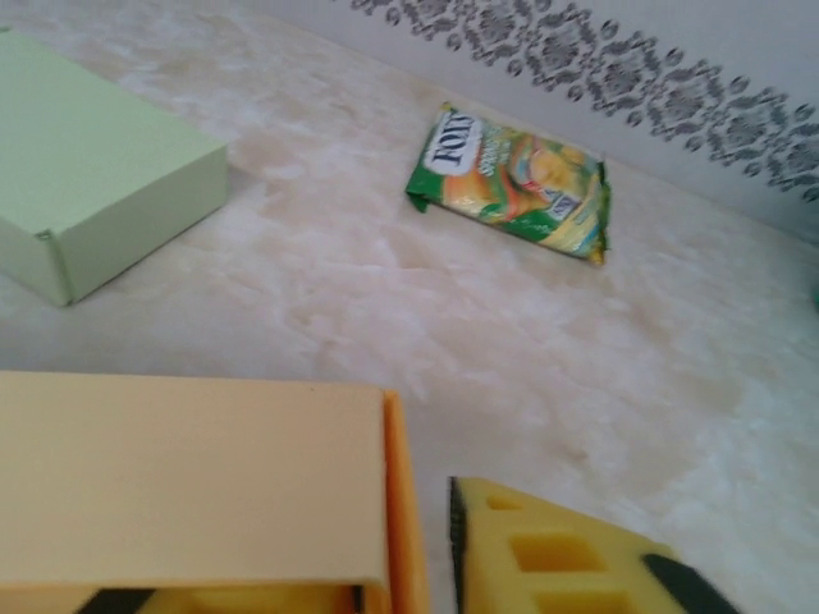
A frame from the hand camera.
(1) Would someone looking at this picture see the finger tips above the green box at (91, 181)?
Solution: No
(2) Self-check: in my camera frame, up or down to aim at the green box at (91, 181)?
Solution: Up
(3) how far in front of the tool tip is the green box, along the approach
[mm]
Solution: 156 mm
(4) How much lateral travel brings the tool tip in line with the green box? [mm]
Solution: Left by 141 mm
